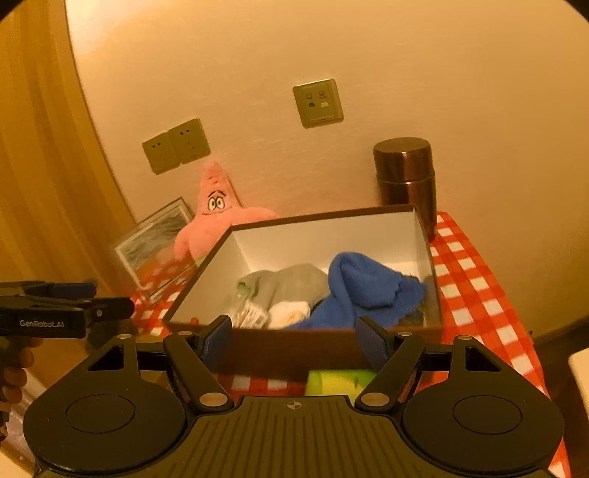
the point at (336, 79) camera range: 46 cm
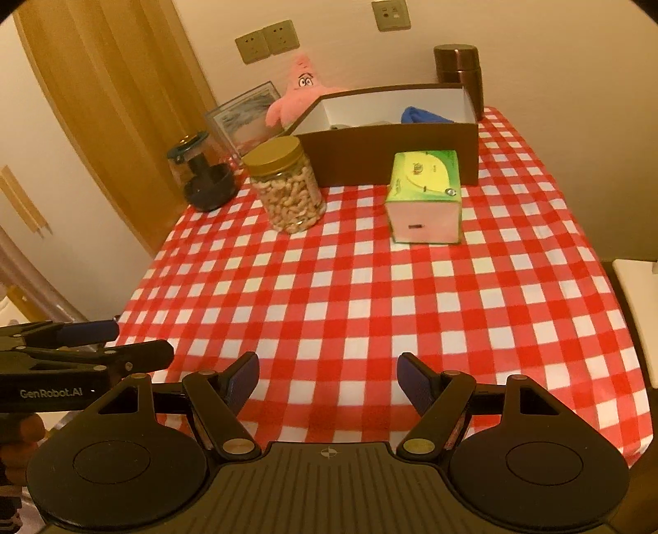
the point at (550, 166) camera range: 76 cm
